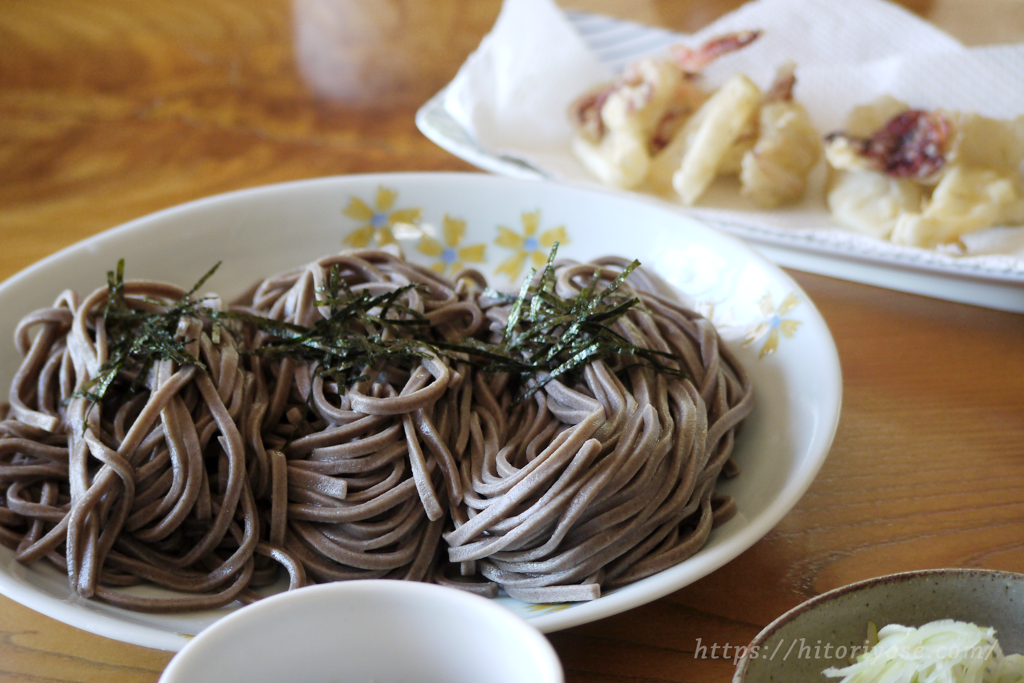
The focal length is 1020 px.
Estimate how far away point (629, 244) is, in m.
0.318
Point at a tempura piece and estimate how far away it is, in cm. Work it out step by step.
Pixel: (643, 111)
Edges: (584, 164), (756, 31)
Apparent span = sqrt((756 - 584)^2 + (164 - 31)^2) = 217 px
Actual span ≈ 8.0 cm
Distance from the camera = focal length * actual span / apparent span = 1020 * 8.0 / 217 = 37.6 cm
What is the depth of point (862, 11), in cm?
40.8
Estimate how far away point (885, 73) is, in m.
0.381
